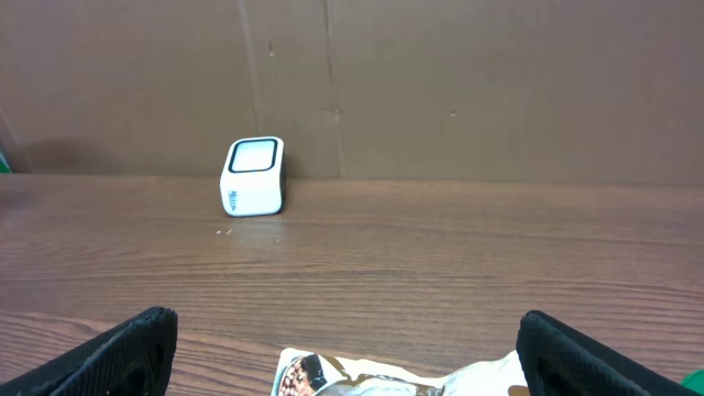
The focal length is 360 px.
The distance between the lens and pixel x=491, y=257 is 41.4 cm.
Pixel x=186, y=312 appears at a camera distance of 36.6 cm.
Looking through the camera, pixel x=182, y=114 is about 67.2 cm away.
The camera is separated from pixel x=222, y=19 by 57.5 cm.
